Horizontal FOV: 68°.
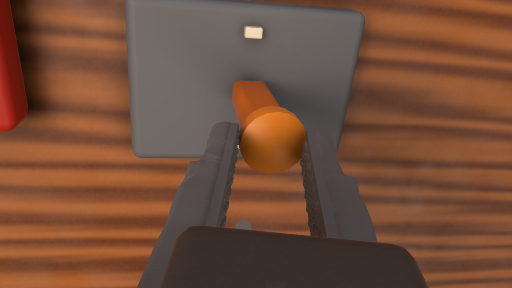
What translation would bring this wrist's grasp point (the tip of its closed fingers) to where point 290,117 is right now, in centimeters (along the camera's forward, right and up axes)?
(-0.7, 0.8, 1.1)

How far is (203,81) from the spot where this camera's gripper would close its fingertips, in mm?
79

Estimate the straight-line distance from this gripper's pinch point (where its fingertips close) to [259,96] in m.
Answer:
0.04

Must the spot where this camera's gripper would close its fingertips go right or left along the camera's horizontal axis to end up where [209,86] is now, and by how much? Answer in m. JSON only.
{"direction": "left", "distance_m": 0.034}

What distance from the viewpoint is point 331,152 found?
14.7 cm

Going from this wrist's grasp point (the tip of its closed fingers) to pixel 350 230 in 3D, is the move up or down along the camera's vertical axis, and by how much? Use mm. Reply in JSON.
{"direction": "down", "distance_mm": 23}

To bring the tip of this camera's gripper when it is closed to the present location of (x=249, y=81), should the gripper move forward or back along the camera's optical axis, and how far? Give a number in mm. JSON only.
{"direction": "forward", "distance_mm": 54}

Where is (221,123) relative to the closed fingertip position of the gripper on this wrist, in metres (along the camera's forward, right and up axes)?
(-0.007, -0.021, 0.009)

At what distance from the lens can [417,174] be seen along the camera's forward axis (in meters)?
0.32

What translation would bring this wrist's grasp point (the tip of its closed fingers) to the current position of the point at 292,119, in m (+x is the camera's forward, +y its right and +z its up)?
(-0.006, 0.009, 0.010)

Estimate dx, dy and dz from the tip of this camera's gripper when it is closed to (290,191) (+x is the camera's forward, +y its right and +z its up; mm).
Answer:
(133, 21, -38)

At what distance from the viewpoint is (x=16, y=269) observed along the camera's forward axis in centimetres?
28.9

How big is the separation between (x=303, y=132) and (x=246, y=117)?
0.085 ft

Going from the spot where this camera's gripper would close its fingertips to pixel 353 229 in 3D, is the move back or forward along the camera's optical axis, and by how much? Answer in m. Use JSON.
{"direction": "back", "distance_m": 0.065}

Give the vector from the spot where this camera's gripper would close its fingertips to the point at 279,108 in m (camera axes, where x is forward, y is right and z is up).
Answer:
(-0.003, 0.004, 0.015)

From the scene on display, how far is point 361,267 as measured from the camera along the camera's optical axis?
0.04 m

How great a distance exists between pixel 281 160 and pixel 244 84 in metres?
0.07

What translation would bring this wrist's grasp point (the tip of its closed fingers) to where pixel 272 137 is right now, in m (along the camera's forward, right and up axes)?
(-0.008, 0.000, 0.003)

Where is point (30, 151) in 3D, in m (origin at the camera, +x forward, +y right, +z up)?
(0.250, -0.148, -0.005)

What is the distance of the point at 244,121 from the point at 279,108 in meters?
0.02
